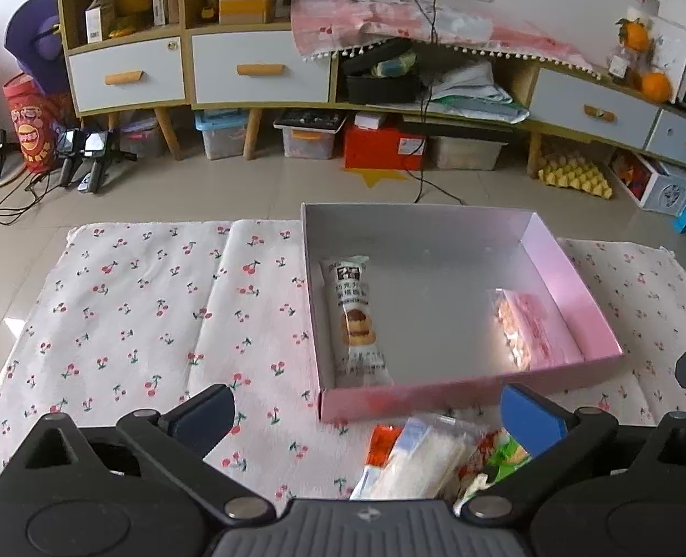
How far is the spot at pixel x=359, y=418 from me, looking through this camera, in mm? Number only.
267

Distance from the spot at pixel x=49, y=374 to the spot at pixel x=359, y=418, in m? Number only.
0.258

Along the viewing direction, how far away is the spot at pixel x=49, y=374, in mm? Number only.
275

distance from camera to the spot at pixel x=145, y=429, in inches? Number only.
3.3

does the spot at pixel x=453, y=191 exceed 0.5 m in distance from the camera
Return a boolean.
true

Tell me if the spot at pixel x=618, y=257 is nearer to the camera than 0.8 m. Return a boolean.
true

